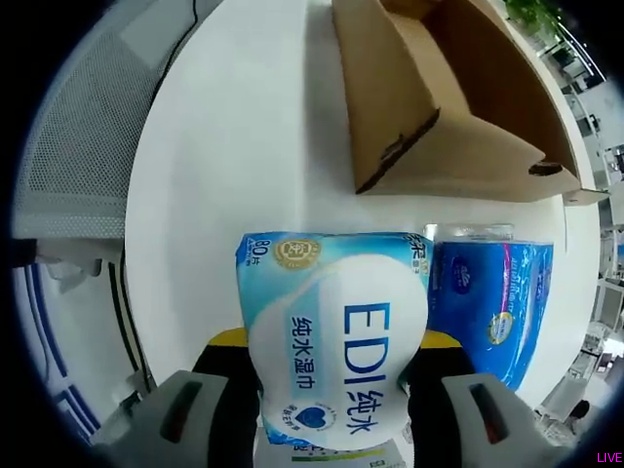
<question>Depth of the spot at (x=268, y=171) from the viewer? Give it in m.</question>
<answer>0.125 metres.</answer>
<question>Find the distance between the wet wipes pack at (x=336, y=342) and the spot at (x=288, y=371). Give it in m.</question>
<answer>0.023 metres.</answer>
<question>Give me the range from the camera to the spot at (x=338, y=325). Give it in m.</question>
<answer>0.069 metres.</answer>
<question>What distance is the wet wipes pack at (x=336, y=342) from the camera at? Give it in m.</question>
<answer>0.069 metres.</answer>
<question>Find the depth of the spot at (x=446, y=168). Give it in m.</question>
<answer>0.074 metres.</answer>
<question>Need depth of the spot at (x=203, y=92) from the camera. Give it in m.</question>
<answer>0.122 metres.</answer>
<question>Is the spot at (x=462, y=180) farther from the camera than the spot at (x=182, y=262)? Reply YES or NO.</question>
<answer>NO.</answer>
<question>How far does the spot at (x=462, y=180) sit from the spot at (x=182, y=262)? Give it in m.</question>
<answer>0.184 metres.</answer>
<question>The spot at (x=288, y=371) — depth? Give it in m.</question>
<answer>0.066 metres.</answer>
